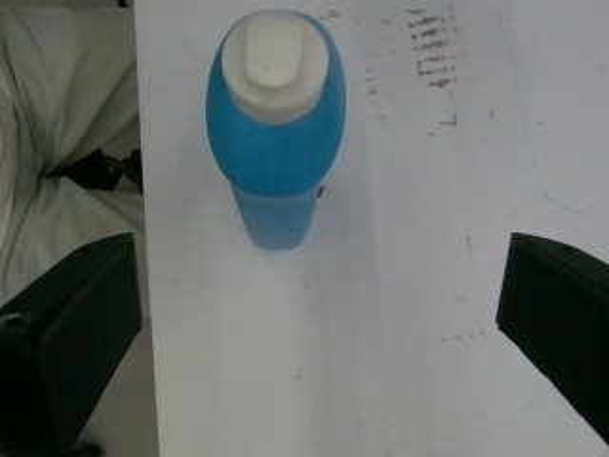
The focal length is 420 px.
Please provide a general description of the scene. A blue bottle with a white cap stands on a white surface bearing scattered dark marks. Two dark gripper fingers are visible at the left and right edges. Light-coloured fabric appears beyond the surface on the left.
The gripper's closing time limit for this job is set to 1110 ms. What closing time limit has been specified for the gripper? The specified closing time limit is 1110 ms.
Is pixel (604, 330) or is pixel (368, 90) the farther one from the camera? pixel (368, 90)
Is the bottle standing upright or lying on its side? Standing upright
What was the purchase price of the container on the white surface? The photo cannot show its price.
closest to cam between pixel (269, 176) and pixel (377, 73)? pixel (269, 176)
If I'm looking through this camera, how far away is the blue bottle @ (278, 134) in m? 0.139
